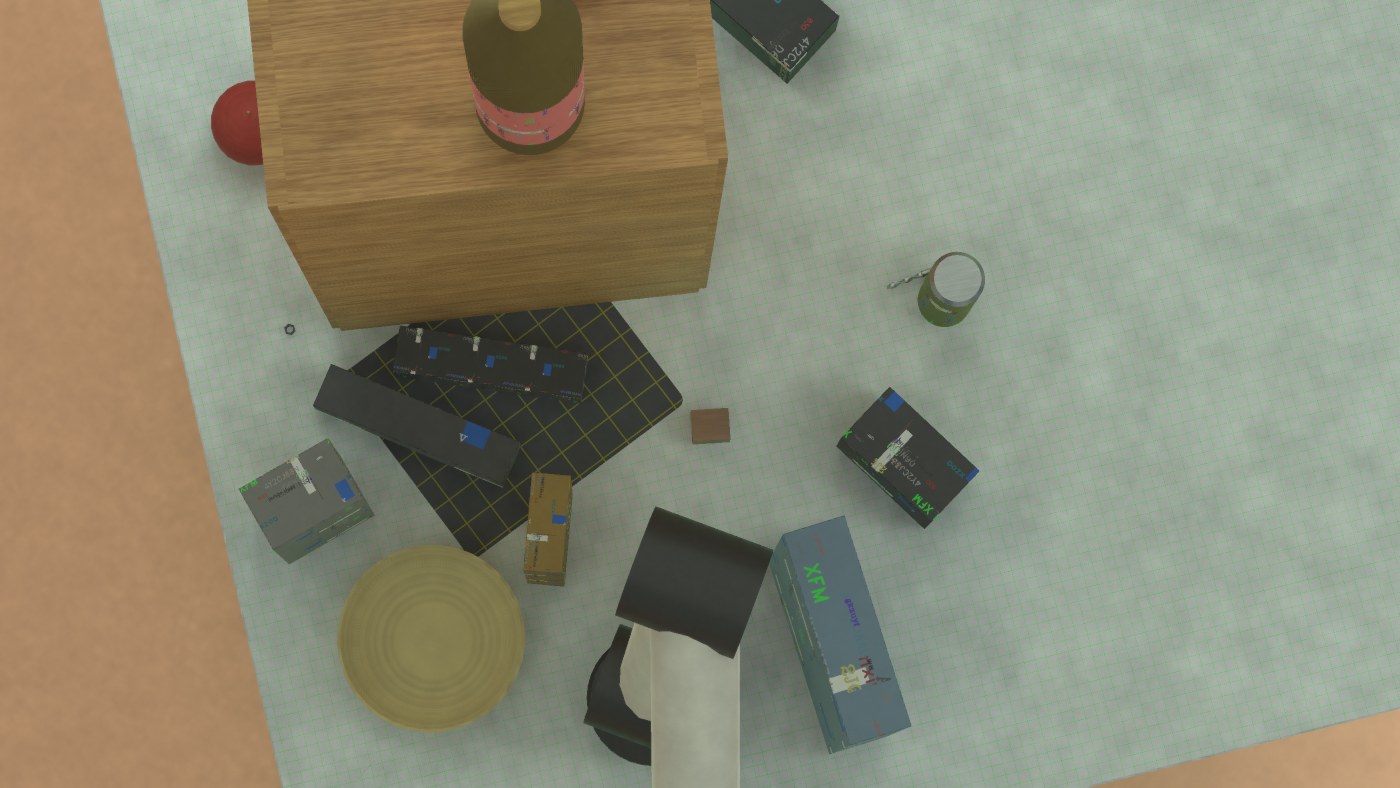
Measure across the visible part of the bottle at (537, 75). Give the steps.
Physical span: about 8.5 cm
Endpoints: (470, 78), (583, 74)
Span in pixels = sqrt((583 - 470)^2 + (78 - 74)^2) = 113 px
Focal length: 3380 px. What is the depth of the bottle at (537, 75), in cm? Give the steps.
Distance = focal length * physical span / span in pixels = 3380 * 8.5 / 113 = 254.2 cm
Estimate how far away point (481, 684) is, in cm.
326.2
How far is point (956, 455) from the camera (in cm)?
324.7
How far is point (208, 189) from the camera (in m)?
3.334
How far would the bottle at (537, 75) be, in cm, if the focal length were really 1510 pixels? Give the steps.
Distance = focal length * physical span / span in pixels = 1510 * 8.5 / 113 = 113.6 cm
